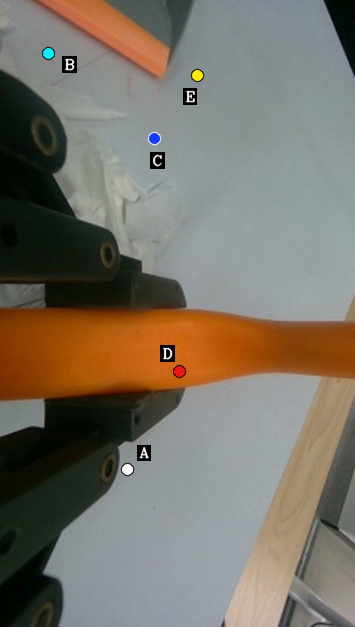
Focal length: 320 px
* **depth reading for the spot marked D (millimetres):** 89
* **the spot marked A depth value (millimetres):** 183
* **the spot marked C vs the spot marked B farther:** spot marked C
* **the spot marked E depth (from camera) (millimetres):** 226
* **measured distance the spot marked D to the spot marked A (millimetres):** 123
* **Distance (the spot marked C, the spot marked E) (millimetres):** 68
